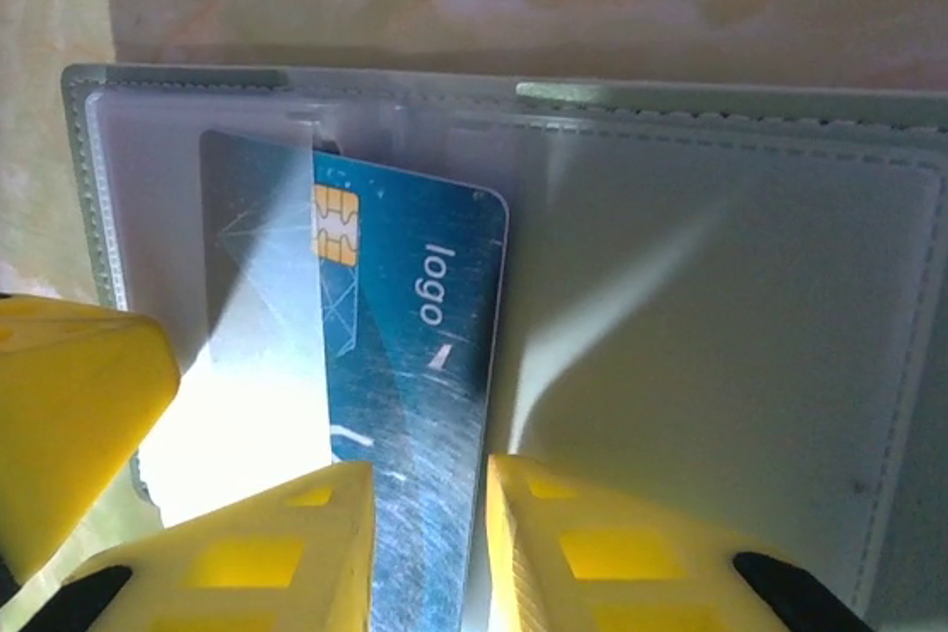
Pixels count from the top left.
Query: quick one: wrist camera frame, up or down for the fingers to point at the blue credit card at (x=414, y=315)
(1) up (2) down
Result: 1
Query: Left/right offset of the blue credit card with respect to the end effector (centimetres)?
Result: 0.2 cm to the left
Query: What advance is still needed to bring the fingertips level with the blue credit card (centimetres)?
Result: 1.0 cm
